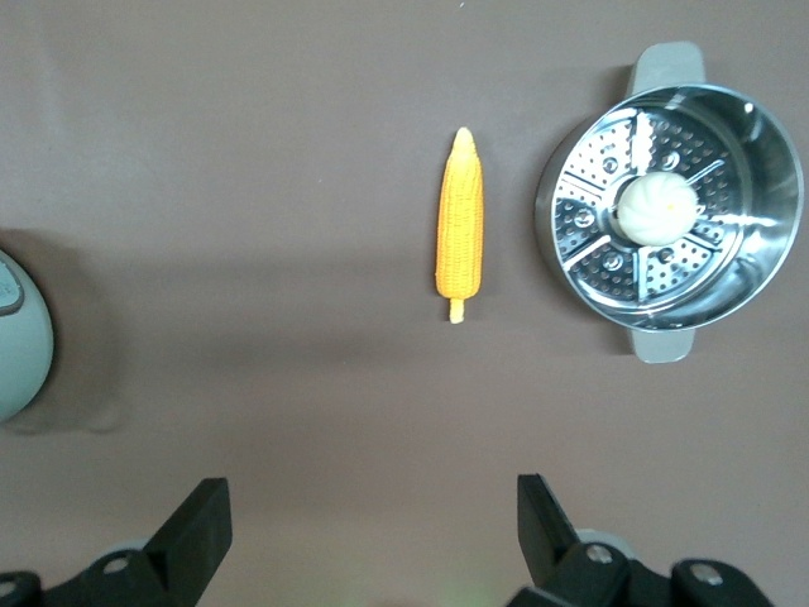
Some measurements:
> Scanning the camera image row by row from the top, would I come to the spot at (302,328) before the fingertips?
Yes.
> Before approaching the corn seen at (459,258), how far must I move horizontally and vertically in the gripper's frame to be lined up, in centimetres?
Right 6.9 centimetres, up 6.8 centimetres.
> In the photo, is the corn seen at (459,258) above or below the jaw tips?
Above.
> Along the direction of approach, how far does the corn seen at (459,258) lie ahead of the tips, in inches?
14.4 inches.
